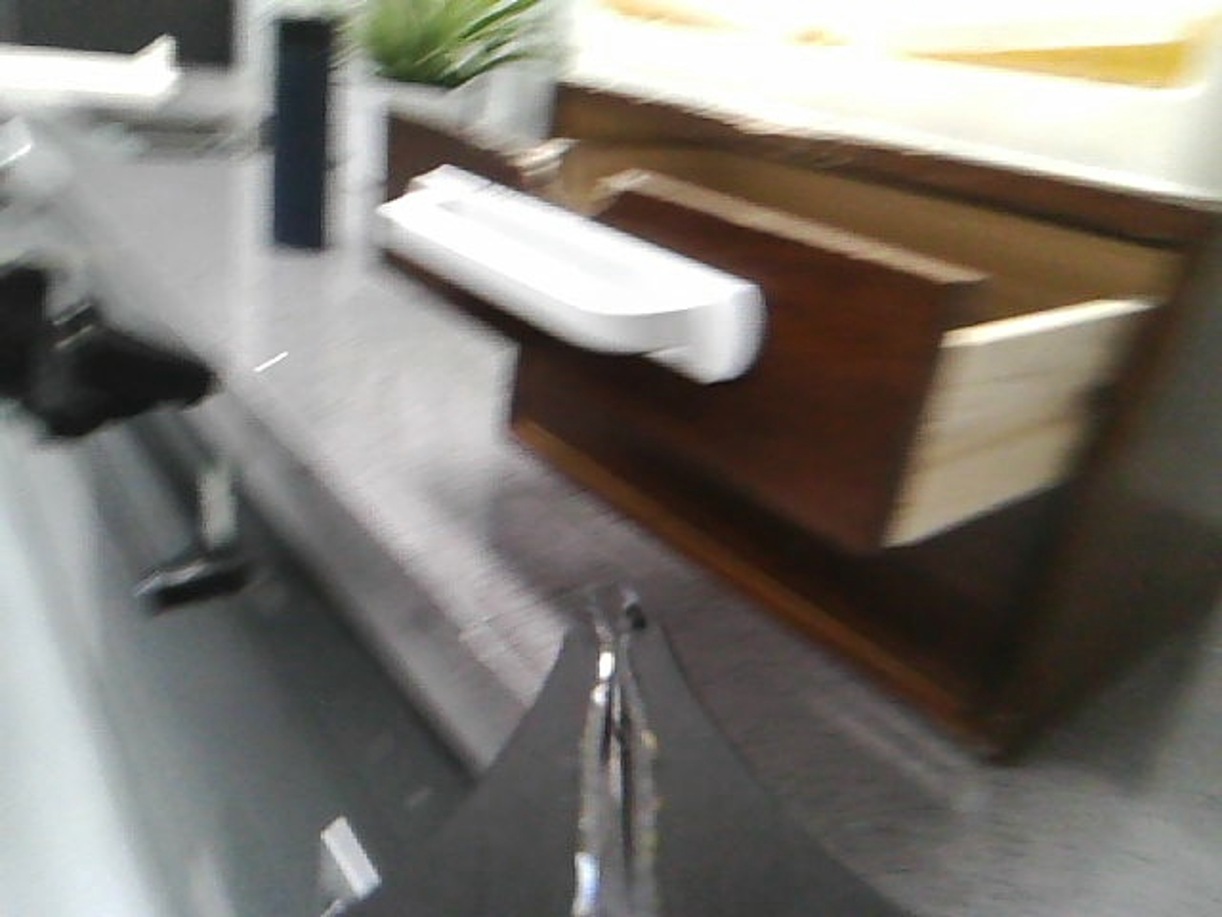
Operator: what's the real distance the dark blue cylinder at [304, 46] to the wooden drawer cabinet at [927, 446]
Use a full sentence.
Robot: In the real scene, the dark blue cylinder at [304, 46] and the wooden drawer cabinet at [927, 446] are separated by 754mm, point to point.
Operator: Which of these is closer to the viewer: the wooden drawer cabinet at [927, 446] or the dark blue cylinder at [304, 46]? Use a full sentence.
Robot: Of the wooden drawer cabinet at [927, 446] and the dark blue cylinder at [304, 46], the one in front from the camera's view is the wooden drawer cabinet.
